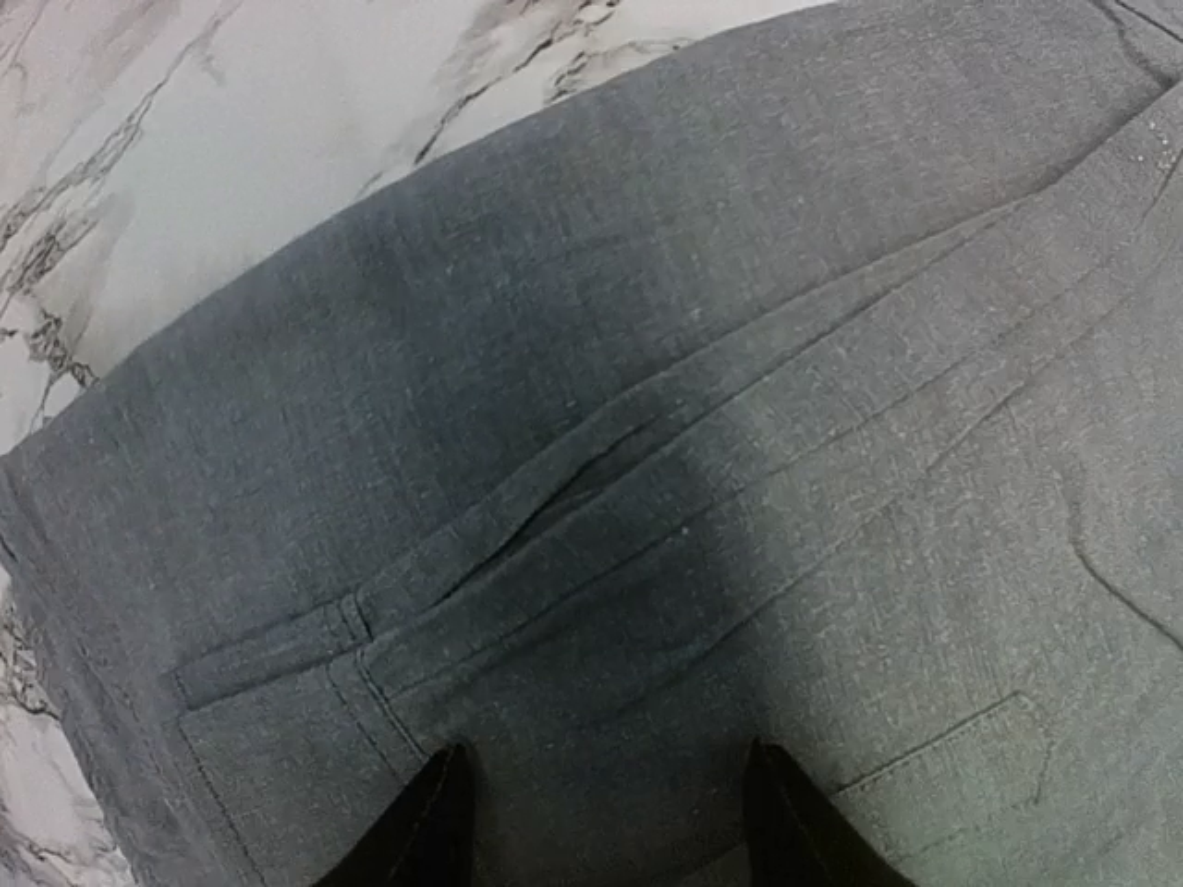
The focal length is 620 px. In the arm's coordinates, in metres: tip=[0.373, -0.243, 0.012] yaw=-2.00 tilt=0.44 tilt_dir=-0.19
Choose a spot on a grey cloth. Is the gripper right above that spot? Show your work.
Grey cloth: pixel (729, 407)
Where the gripper would land: (609, 780)
Gap right in the image ≈ 0.018 m
Gap up in the image ≈ 0.060 m
Image right, in the arm's axes = (cos(yaw), sin(yaw)) = (cos(-2.00), sin(-2.00)) = (-0.416, -0.909)
Image up, in the arm's axes = (-sin(yaw), cos(yaw)) = (0.909, -0.416)
Move = gap right × image right + gap up × image up = 0.018 × (-0.416, -0.909) + 0.060 × (0.909, -0.416) = (0.047, -0.041) m
Target = tip + move = (0.373, -0.243) + (0.047, -0.041) = (0.420, -0.284) m
Length of the move = √(0.047² + (-0.041)²) = 0.062 m
Lined up (within 0.02 m)? 0.062 ≥ 0.02, so no
